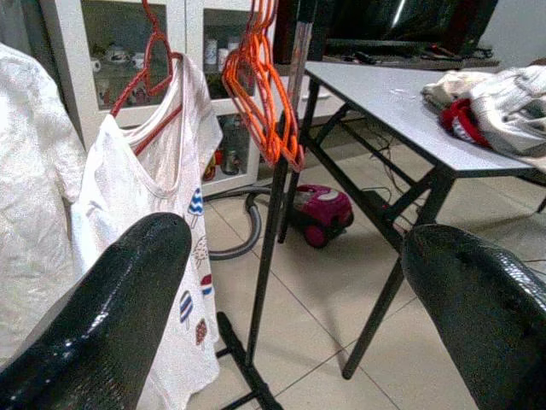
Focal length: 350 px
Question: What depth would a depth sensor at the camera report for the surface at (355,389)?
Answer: approximately 899 millimeters

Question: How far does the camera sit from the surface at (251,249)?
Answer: approximately 1262 millimeters

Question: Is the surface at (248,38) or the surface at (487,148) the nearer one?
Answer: the surface at (248,38)

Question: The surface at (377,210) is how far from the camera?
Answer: approximately 815 millimeters

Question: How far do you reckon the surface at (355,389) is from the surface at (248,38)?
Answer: approximately 874 millimeters

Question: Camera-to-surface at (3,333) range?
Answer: approximately 473 millimeters

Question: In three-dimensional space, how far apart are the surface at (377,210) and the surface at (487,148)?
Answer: approximately 262 millimeters

